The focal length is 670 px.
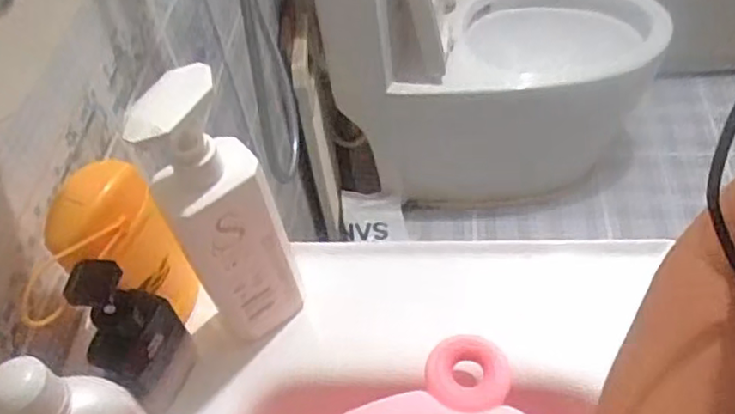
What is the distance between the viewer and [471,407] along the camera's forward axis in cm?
47.7

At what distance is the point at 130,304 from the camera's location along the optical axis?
465mm

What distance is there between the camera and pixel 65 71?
20.64 inches

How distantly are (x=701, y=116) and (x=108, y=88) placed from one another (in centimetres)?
150.9

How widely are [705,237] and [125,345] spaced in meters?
0.370

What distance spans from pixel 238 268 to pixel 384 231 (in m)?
1.054

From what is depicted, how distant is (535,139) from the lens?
146.2 cm

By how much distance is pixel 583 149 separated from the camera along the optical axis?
5.082 ft

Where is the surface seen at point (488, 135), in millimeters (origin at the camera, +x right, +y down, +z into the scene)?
(256, -151, 1417)

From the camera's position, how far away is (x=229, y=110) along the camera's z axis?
95.6cm

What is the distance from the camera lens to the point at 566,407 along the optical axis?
0.530 metres

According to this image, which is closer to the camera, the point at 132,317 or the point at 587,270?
the point at 132,317

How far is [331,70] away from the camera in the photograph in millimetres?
1323

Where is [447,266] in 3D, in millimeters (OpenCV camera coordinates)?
(72, 54, 605)

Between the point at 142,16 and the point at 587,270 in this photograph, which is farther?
the point at 142,16

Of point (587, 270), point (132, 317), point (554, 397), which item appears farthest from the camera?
point (587, 270)

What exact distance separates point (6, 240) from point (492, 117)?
1040mm

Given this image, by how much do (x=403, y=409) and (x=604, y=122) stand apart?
1182 mm

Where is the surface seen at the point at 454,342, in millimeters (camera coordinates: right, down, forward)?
(64, 100, 498)

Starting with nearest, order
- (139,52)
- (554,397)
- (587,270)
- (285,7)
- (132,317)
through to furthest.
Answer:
(132,317) → (554,397) → (587,270) → (139,52) → (285,7)

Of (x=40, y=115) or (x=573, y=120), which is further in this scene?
(x=573, y=120)

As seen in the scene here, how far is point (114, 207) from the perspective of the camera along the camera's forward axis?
0.473m

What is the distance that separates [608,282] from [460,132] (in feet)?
2.743
